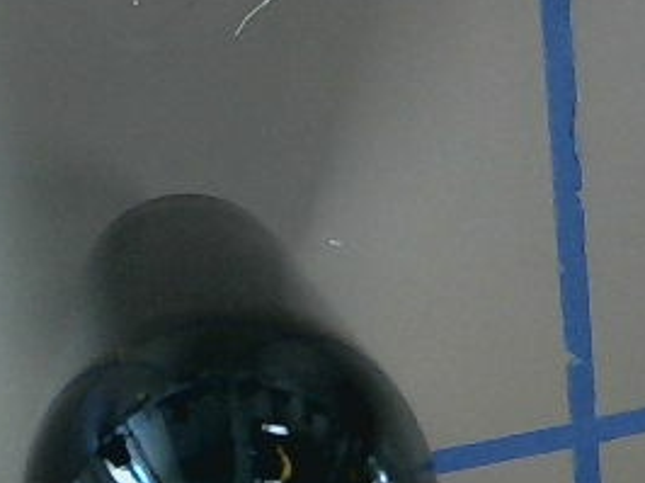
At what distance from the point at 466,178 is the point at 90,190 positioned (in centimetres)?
12.2

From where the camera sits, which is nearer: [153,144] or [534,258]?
[153,144]

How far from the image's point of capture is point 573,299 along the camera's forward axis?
0.396 meters

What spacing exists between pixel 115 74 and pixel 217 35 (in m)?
0.034

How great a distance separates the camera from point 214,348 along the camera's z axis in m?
0.189

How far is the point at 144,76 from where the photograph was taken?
0.341m

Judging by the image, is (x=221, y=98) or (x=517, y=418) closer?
(x=221, y=98)

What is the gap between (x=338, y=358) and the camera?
0.199m

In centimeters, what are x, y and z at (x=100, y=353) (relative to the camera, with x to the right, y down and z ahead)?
(-4.0, 2.0, 20.2)

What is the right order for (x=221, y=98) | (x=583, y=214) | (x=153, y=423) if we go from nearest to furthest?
(x=153, y=423)
(x=221, y=98)
(x=583, y=214)

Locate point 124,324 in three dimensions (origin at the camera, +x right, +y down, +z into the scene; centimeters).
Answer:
(-3.8, 1.6, 21.5)

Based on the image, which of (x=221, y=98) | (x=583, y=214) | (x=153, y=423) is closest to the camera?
(x=153, y=423)

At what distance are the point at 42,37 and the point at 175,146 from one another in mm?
54

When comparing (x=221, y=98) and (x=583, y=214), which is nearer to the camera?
(x=221, y=98)

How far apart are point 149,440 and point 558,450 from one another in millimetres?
264

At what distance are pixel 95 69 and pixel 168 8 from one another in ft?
0.095

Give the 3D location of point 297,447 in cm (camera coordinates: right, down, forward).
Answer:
(-0.4, 3.3, 18.0)

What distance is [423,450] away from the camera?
208mm

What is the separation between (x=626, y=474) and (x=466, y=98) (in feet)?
0.510

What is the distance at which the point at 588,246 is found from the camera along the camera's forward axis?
39.0 centimetres

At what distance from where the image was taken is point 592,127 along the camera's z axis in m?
0.376

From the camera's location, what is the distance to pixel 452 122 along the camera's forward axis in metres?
0.366

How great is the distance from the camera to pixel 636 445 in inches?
16.57
